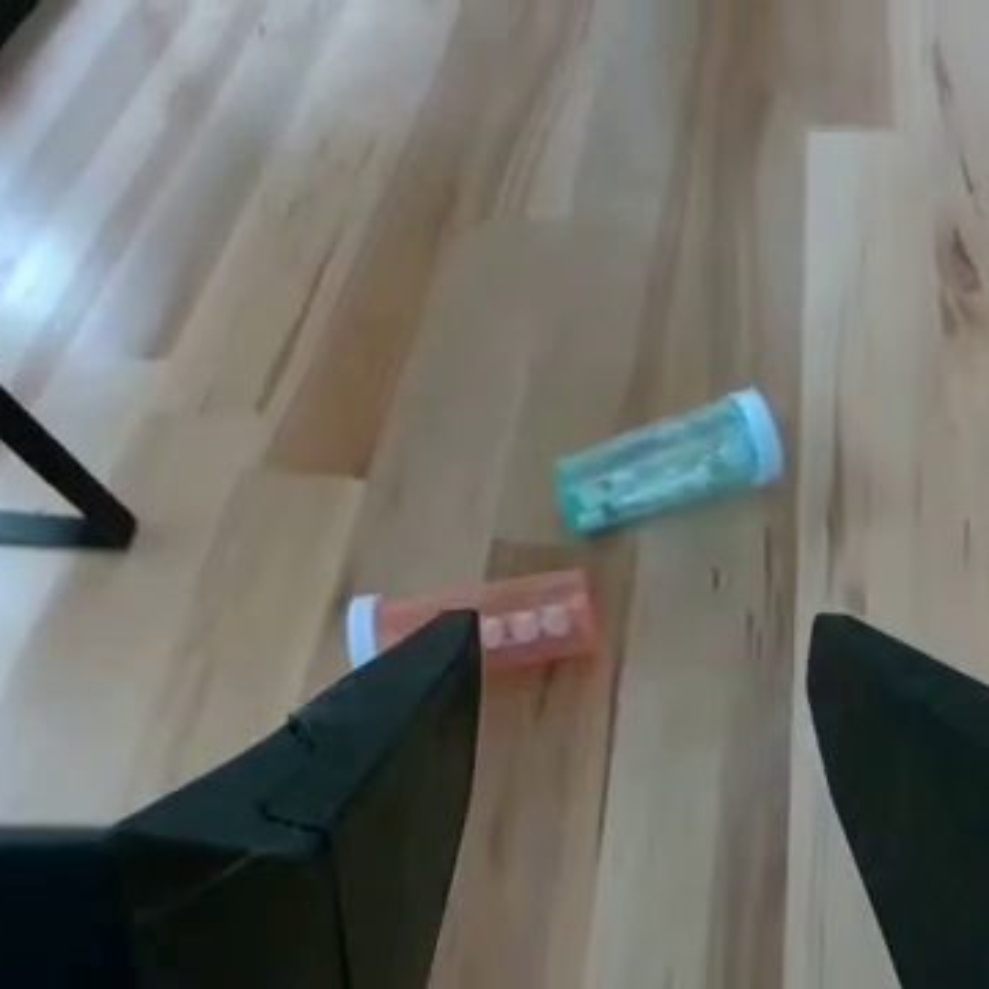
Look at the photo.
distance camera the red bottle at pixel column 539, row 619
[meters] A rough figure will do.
That's 0.23 m.
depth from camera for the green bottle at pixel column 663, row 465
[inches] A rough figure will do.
I'd estimate 10 in.
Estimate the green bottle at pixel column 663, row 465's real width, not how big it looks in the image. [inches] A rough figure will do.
I'd say 1 in.
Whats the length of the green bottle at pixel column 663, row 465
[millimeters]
Estimated 63 mm.
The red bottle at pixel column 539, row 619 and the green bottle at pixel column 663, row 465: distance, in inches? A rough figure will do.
~2 in
